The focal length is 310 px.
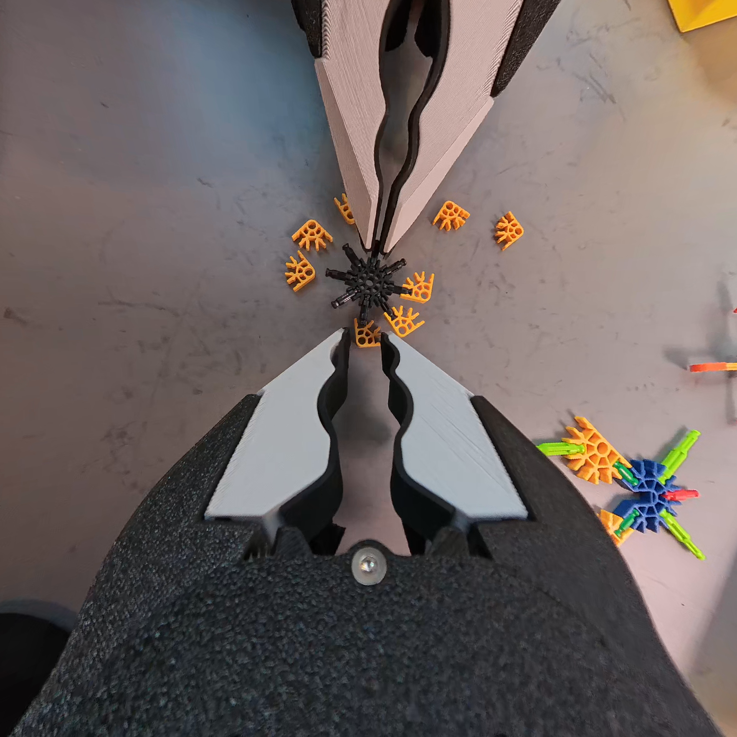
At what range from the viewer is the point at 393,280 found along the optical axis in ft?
0.517

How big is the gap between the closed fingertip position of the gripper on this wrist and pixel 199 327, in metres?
0.081

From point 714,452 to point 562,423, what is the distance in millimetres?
95

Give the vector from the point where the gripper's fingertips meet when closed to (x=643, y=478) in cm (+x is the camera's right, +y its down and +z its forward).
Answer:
(14.7, 7.3, 1.3)

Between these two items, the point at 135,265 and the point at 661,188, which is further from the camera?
the point at 661,188

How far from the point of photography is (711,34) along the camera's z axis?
18.5cm

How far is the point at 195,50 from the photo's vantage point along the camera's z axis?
0.152 meters

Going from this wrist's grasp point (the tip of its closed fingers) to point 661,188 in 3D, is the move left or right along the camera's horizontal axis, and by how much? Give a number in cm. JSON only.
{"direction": "right", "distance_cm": 16.9}

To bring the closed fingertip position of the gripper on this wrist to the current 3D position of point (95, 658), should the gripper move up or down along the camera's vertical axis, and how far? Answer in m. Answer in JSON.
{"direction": "down", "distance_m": 0.057}

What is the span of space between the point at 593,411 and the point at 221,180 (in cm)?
22.8

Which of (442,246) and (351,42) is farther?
(442,246)

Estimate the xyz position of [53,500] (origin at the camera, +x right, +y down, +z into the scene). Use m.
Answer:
(-0.141, 0.059, 0.139)

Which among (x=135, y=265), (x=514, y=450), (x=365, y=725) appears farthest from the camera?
(x=135, y=265)

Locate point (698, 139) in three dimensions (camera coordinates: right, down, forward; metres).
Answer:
(0.195, -0.135, 0.182)

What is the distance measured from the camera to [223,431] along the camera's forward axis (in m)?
0.083

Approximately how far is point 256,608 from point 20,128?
0.226m

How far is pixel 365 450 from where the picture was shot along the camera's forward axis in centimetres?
15.5

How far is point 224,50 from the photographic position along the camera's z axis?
15.4cm

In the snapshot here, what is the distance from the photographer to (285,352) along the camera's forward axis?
0.501 feet

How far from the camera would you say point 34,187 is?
14.2 cm

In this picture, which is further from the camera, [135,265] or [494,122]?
[494,122]

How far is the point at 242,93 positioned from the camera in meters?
0.154

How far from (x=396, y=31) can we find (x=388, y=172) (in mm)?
53

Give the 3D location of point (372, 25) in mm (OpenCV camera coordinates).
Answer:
(1, -105, 95)

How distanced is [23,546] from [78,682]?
150 mm

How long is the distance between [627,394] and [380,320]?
0.145 metres

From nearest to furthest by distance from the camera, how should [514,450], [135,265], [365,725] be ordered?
[365,725]
[514,450]
[135,265]
